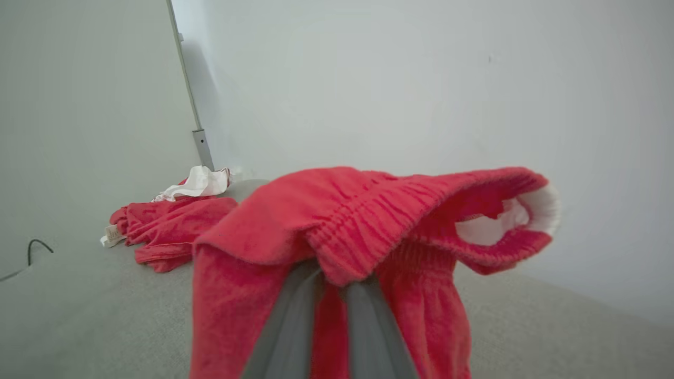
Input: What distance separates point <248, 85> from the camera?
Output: 903 mm.
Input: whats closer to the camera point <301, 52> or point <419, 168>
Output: Point <419, 168>.
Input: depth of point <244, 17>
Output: 783 mm.
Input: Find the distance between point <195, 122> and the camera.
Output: 1029 mm.
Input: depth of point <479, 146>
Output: 492 mm.
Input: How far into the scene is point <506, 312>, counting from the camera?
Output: 243 mm.
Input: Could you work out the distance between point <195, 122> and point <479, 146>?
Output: 1025 mm.
